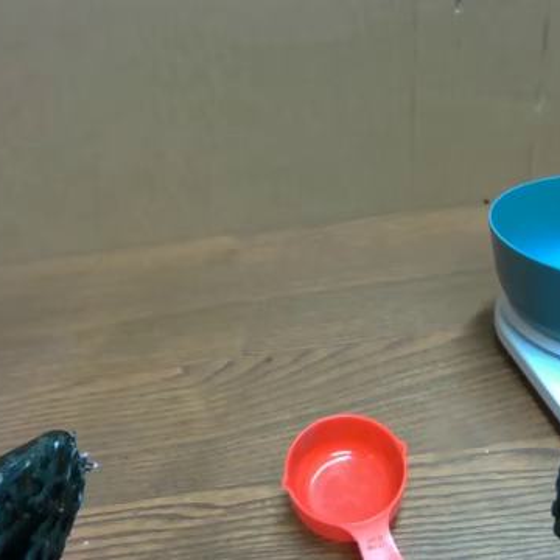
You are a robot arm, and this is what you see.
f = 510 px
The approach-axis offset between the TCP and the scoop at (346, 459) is 0.15 m.
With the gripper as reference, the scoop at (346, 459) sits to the right.
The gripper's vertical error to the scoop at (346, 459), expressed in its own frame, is 0.15 m down.
